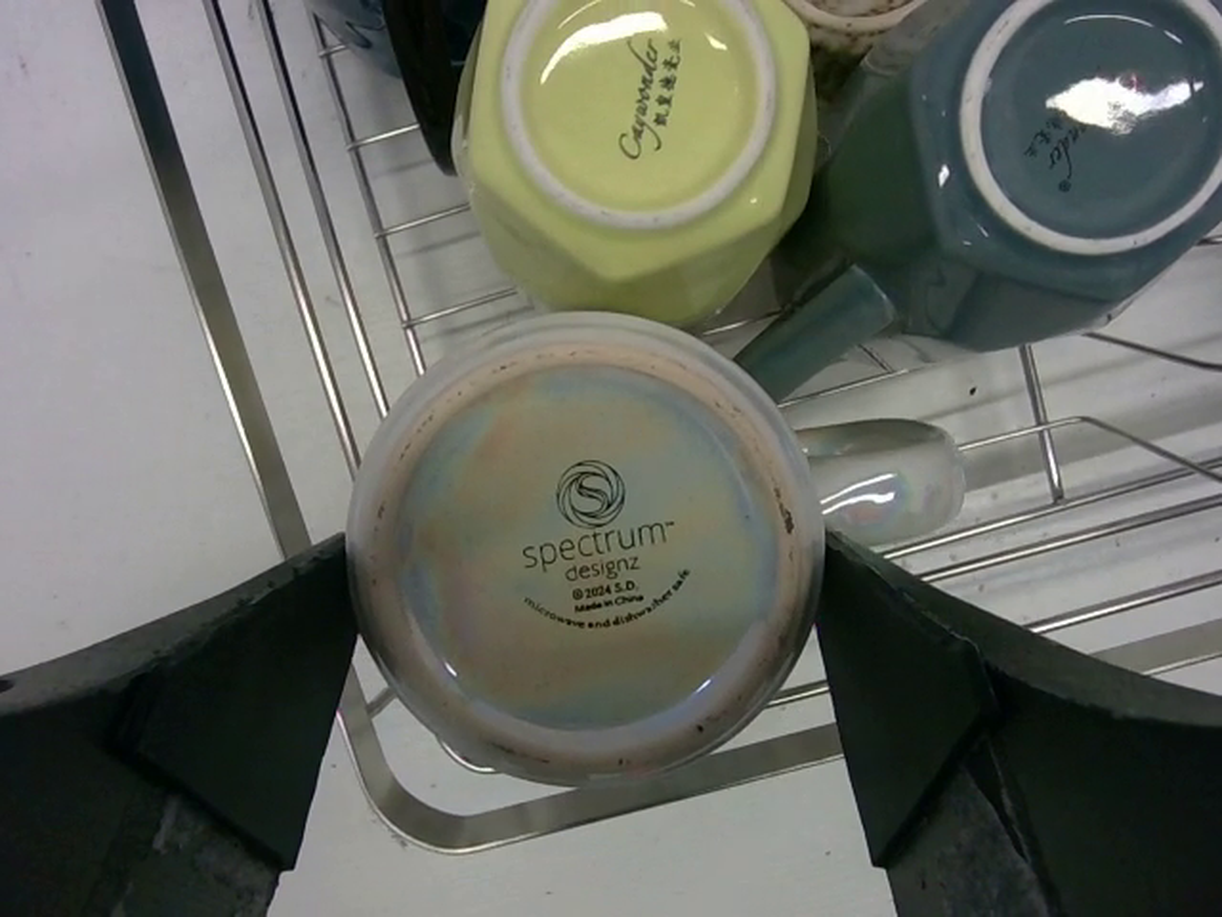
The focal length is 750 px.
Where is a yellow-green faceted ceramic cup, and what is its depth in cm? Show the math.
Pixel: (634, 134)
Edge pixels: (457, 162), (812, 162)
Span in pixels = 812 - 457 = 355 px
True span ≈ 6.8 cm
Depth = focal length · true span / span in pixels = 750 · 6.8 / 355 = 14.4 cm
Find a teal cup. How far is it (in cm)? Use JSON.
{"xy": [1007, 190], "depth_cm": 13.0}
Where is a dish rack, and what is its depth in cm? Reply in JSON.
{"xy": [1072, 488], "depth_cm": 27.3}
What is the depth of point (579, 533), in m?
0.133
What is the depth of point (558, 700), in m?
0.134
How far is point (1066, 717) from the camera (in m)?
0.066
